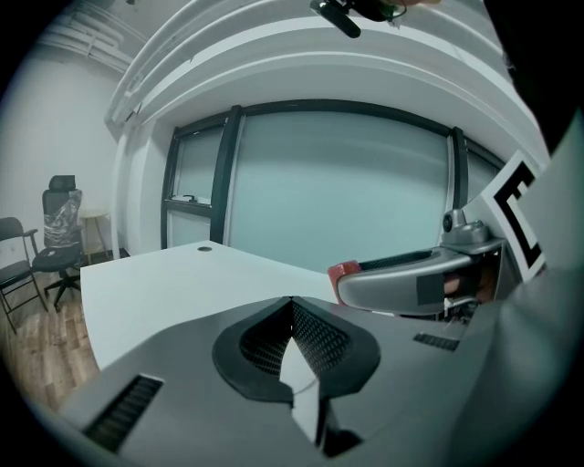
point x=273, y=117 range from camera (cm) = 87.4
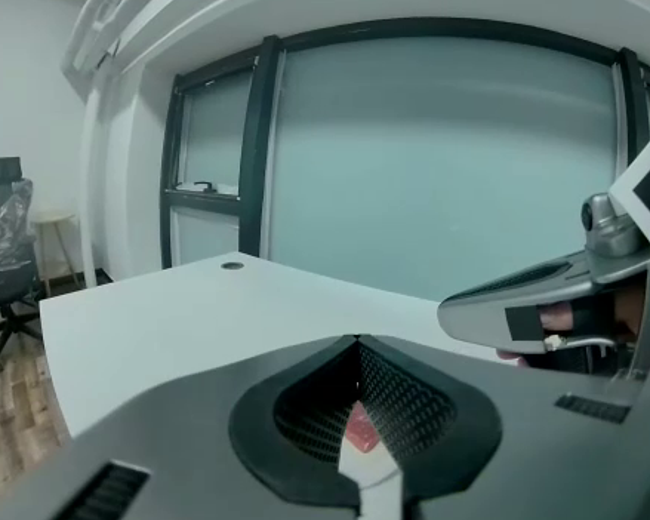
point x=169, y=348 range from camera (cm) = 31.5
